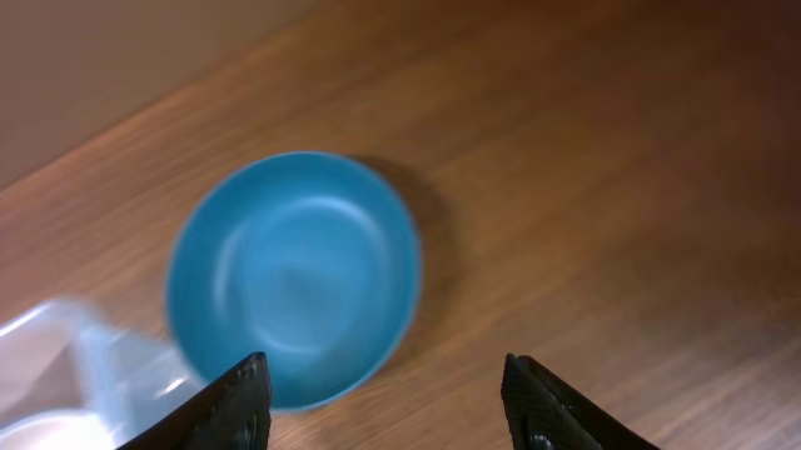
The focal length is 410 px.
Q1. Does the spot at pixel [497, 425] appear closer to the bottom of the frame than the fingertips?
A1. Yes.

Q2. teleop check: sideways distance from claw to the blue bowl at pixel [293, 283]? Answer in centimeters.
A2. Something like 9.1 cm to the left.

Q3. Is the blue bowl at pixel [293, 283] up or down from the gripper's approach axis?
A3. It's down in the gripper's frame.

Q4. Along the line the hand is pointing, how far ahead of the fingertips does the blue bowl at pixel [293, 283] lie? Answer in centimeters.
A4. About 22.5 cm along the axis.

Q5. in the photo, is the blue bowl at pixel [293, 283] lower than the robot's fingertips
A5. No.

